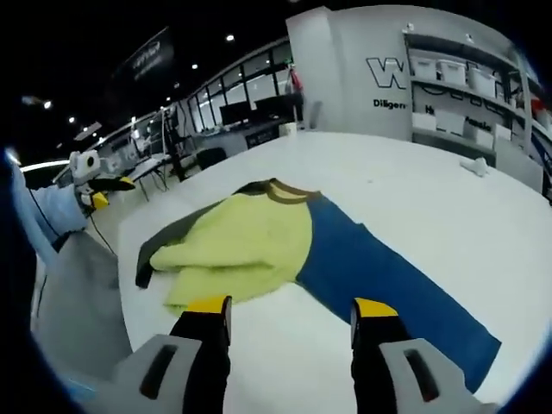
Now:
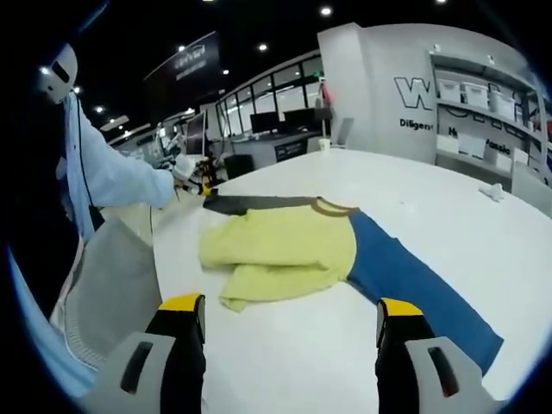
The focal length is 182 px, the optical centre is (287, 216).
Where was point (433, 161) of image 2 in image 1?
[409, 139]
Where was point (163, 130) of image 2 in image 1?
[136, 132]
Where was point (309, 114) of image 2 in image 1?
[278, 101]
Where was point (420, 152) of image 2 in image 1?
[395, 131]
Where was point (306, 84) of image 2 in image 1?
[276, 72]
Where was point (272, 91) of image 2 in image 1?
[243, 82]
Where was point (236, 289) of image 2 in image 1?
[179, 295]
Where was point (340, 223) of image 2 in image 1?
[296, 211]
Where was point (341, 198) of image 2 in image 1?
[301, 183]
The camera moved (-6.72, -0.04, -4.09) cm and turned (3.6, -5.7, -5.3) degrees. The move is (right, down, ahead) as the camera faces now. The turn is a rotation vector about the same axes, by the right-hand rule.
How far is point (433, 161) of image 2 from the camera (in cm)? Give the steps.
Match in image 1: (409, 139)
Lens distortion: too large to triangulate
Depth ≈ 178.6 cm
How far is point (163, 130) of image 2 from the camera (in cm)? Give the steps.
Match in image 1: (136, 132)
Lens distortion: too large to triangulate
Depth ≈ 440.5 cm
